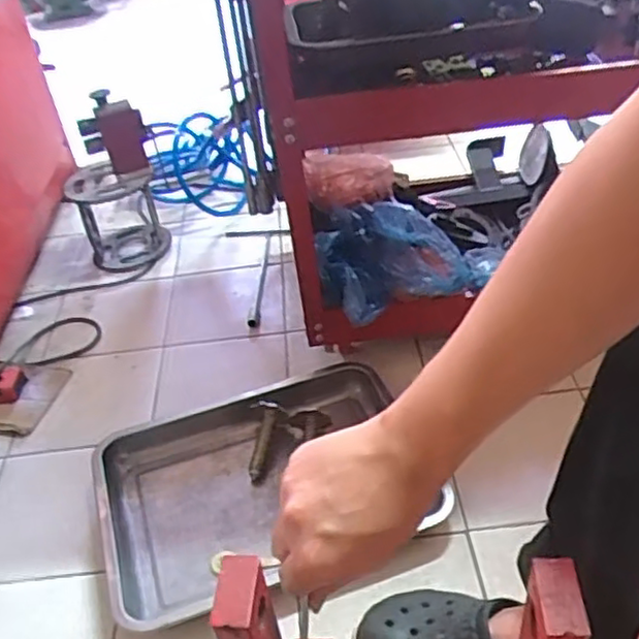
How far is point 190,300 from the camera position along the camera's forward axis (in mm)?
1163

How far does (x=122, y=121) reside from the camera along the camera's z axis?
1.100 metres

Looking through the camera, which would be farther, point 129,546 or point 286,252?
point 286,252

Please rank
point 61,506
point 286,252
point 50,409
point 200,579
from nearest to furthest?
point 200,579 < point 61,506 < point 50,409 < point 286,252

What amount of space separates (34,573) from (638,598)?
2.059 feet

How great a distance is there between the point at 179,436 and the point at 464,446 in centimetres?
58.7

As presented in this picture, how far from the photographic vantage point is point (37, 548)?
0.813 metres

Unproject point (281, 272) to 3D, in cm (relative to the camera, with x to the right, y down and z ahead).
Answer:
(-6.5, -8.1, 119.0)

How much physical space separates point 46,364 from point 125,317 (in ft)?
0.484

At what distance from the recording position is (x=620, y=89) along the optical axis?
0.774 m

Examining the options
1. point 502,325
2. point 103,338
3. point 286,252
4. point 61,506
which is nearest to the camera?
point 502,325

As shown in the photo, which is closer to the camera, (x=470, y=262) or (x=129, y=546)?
(x=129, y=546)

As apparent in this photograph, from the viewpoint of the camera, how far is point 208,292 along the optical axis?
1170mm

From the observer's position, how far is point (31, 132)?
1.303 m

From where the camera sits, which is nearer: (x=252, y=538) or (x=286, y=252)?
(x=252, y=538)

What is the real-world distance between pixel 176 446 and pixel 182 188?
0.566 metres

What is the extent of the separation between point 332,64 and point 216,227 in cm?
52.6

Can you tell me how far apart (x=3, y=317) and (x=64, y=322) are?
0.346 feet

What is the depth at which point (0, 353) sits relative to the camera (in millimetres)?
1054

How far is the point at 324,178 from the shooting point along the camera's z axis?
1.027 m

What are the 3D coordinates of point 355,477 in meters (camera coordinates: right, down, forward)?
(0.020, 0.087, 0.383)

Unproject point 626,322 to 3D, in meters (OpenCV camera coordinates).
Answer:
(0.154, 0.002, 0.351)

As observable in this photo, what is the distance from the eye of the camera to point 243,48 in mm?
926
